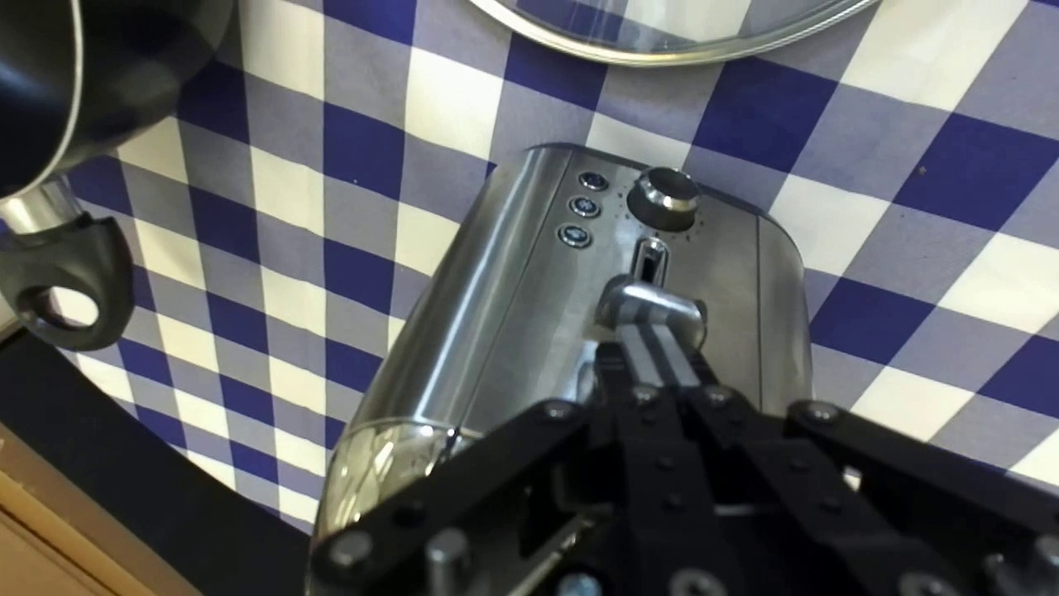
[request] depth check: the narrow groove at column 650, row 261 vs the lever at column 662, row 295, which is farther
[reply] the narrow groove
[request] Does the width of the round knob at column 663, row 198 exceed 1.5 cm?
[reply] yes
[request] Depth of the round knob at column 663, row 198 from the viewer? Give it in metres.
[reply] 0.23 m
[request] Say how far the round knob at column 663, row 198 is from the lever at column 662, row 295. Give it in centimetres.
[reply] 6 cm
